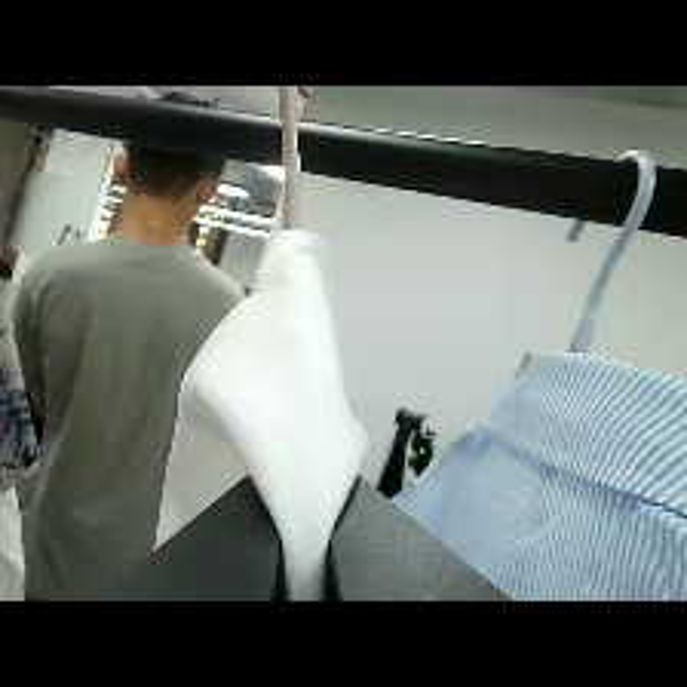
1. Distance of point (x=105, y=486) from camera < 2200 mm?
yes
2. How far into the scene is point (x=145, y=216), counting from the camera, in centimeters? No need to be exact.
around 144 cm
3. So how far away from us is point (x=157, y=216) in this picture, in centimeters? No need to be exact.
around 144 cm
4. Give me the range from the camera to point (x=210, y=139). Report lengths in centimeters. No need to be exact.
around 49 cm
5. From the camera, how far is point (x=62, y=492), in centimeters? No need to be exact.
around 136 cm
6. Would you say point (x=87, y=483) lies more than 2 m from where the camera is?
no
